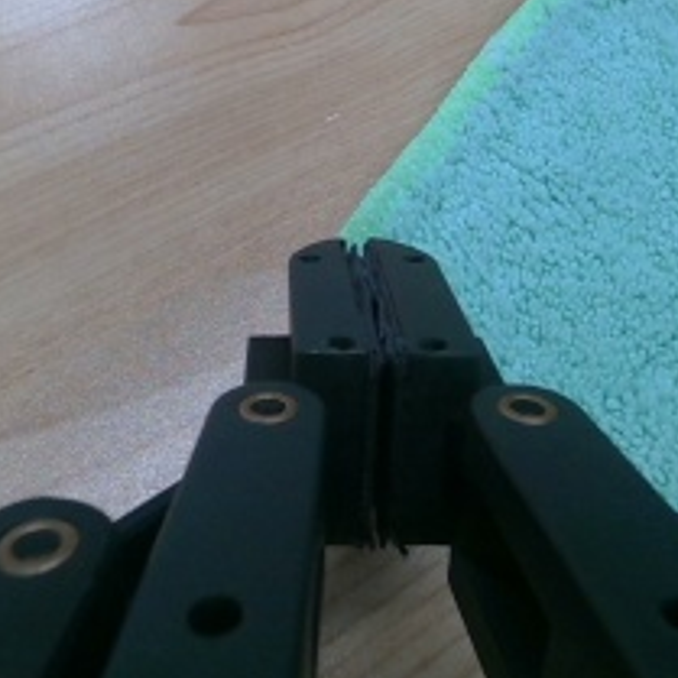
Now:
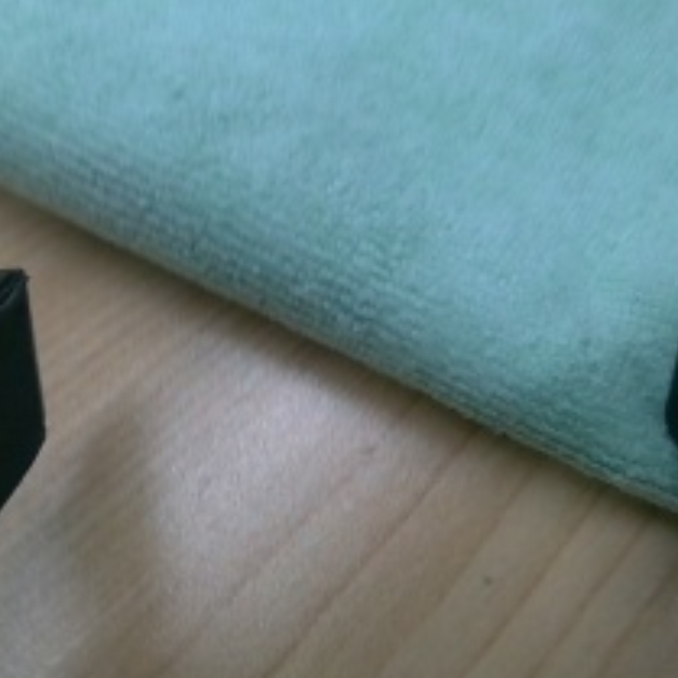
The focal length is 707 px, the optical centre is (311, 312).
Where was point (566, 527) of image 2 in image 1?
out of view
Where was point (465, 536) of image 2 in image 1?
out of view
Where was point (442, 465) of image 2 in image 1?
out of view
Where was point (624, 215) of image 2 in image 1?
out of view
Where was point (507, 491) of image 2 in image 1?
out of view
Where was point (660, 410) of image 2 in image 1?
out of view
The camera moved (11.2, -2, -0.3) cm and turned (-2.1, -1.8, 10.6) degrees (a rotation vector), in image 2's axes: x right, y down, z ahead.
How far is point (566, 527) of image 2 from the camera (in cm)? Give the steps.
Same point in image 1: out of view, so can't triangulate
Depth by eye ≈ 10.6 cm
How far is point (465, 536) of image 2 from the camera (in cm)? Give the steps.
Same point in image 1: out of view, so can't triangulate
Depth by eye ≈ 10.6 cm
